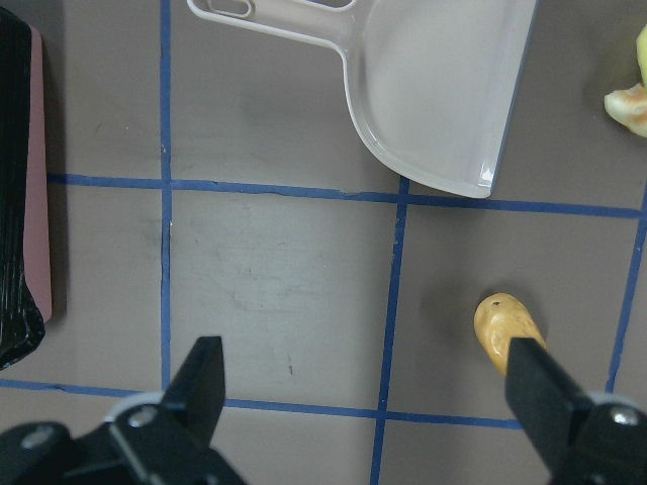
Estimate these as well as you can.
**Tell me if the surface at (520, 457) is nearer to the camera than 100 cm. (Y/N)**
Y

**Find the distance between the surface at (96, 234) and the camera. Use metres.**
Estimated at 0.477 m.

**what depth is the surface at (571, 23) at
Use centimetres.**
Roughly 44.7 cm from the viewpoint.

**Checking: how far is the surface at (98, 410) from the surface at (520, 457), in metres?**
Just about 0.451 m.

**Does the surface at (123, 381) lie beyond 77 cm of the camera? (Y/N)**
N

